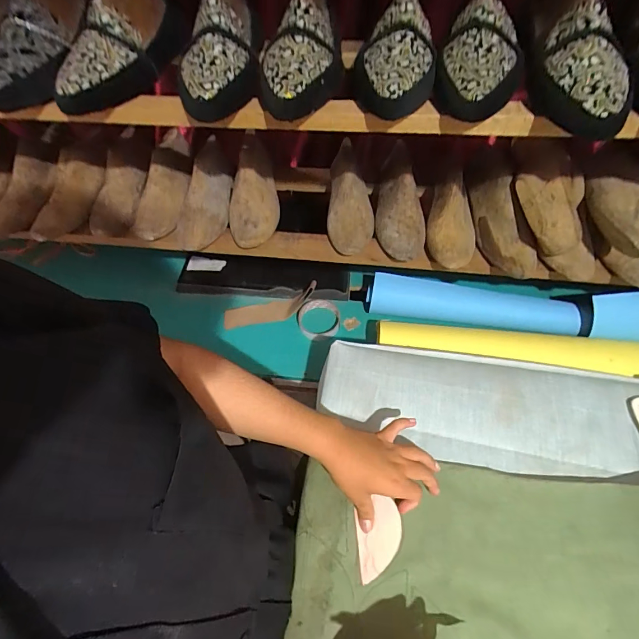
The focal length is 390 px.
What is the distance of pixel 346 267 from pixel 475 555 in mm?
571

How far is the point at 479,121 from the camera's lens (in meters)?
0.384

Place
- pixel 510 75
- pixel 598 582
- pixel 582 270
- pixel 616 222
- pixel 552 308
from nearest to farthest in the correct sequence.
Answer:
pixel 510 75 → pixel 598 582 → pixel 616 222 → pixel 582 270 → pixel 552 308

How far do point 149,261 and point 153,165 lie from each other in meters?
0.325

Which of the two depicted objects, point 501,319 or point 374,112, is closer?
point 374,112

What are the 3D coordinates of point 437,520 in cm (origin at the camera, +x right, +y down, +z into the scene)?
(13.7, 23.4, 45.5)

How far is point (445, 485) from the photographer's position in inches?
18.64

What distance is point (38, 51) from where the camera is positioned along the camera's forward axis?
1.382ft

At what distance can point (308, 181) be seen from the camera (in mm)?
726

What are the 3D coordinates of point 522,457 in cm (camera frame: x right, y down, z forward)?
(25.9, 17.6, 50.0)

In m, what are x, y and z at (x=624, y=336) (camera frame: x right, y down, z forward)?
(0.536, 0.029, 0.686)

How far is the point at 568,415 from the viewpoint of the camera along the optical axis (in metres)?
0.523

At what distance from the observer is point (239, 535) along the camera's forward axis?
0.244 metres

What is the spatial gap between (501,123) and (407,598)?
503 mm

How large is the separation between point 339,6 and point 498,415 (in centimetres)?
57.2

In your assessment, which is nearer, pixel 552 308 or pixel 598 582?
pixel 598 582

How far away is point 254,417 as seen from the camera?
0.402 meters

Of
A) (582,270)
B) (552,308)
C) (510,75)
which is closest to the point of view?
(510,75)

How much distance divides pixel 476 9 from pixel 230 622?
533mm

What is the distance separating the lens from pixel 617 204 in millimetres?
510

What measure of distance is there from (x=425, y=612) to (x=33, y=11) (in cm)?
77.3

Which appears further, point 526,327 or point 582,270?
point 526,327

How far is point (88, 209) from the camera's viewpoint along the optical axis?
2.154 ft
